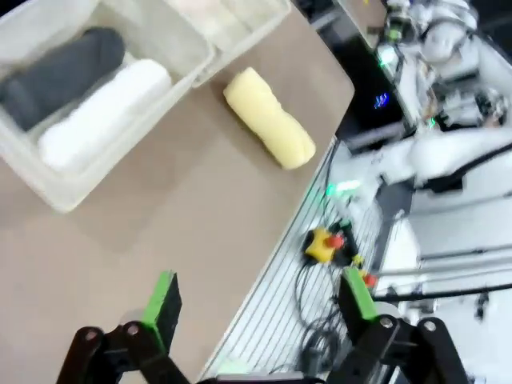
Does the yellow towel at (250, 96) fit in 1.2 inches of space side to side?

No

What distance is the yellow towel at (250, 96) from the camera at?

20 inches

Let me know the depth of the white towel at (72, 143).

11 inches

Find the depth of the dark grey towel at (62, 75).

11 inches

